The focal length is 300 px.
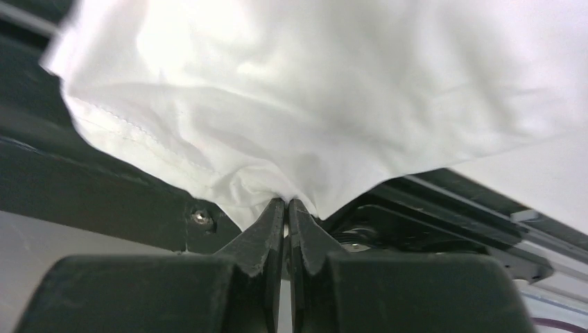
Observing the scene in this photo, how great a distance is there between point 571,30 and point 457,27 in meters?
0.04

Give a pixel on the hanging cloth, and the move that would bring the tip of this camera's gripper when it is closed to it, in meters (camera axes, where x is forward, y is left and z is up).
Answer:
(278, 125), offset (-0.007, 0.003, 0.037)

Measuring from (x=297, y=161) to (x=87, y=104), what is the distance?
0.315 feet

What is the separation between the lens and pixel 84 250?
217mm

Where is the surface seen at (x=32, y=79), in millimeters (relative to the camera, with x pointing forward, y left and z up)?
(128, 112, 37)

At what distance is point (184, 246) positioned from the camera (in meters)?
0.22

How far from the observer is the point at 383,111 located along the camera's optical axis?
0.459ft

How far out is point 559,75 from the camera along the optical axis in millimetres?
127

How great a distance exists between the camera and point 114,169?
0.16 metres

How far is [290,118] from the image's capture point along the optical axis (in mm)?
141

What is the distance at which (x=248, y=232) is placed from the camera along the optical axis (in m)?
0.10

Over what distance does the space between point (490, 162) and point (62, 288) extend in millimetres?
190

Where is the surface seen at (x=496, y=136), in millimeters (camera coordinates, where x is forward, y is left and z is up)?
(146, -101, 15)

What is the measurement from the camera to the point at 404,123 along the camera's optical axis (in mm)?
143

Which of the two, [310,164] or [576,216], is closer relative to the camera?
[310,164]

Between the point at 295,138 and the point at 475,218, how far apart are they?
5.54 inches

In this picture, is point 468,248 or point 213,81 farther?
point 468,248
